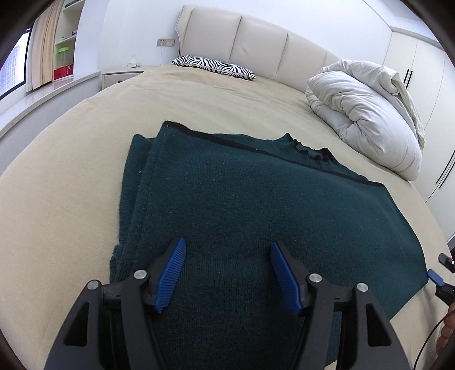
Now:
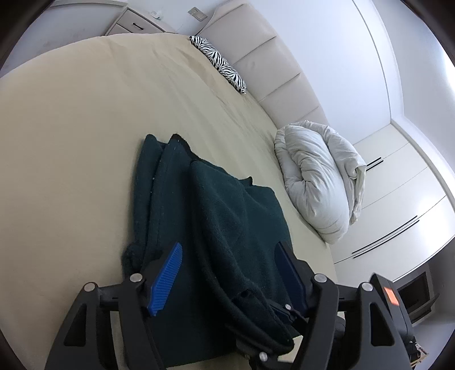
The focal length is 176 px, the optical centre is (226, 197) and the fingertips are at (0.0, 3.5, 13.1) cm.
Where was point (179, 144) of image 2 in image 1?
[169, 128]
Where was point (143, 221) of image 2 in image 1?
[127, 217]
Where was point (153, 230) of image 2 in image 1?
[134, 224]
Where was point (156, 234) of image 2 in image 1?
[138, 227]
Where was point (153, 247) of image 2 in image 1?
[133, 243]
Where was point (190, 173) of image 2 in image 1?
[192, 152]
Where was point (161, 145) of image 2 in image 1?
[151, 139]
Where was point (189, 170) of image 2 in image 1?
[192, 150]
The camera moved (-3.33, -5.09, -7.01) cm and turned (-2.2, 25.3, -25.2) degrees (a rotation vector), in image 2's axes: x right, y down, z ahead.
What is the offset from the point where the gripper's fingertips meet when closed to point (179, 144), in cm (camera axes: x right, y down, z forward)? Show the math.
Same point in image 1: (169, 128)
Lens distortion: small
With the camera's turn undone = (169, 128) rotated by (2.2, -25.3, 25.2) degrees = (114, 60)
Disparity in y = 60 - 144 = -84 px
Pixels from centre = 60 - 197 = -137 px
Depth = (focal length * move down - pixels from centre * move ahead) / disparity = (176 * (-5.09) - (-137) * (-7.01)) / (-84) = (-895.84 - 960.37) / (-84) = -1856.21 / (-84) = 22.1 cm
Right of the camera: about -6.4 cm
Down from the camera: about -7.1 cm
Offset = (right, down, depth) - fingertips = (-6.4, -7.1, 22.1) - (0.0, 3.5, 13.1) = (-6.4, -10.6, 9.0) cm
Would the fingertips close on that exact spot? no
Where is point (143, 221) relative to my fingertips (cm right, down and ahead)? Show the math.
Same point in image 1: (127, 217)
Lens distortion: large, but it mostly cancels out here
With the camera's turn undone = (127, 217) rotated by (2.2, -25.3, 25.2) degrees = (-16, 129)
Disparity in x = -16 - 143 = -159 px
Pixels from centre = -16 - 226 = -242 px
Depth = (focal length * move right - pixels from centre * move ahead) / disparity = (176 * (-3.33) - (-242) * (-7.01)) / (-159) = (-586.08 - 1696.42) / (-159) = -2282.5 / (-159) = 14.4 cm
Right of the camera: about -7.5 cm
Down from the camera: about 2.1 cm
Offset = (right, down, depth) - fingertips = (-7.5, 2.1, 14.4) - (0.0, 3.5, 13.1) = (-7.5, -1.4, 1.3) cm
Would the fingertips close on that exact spot? no
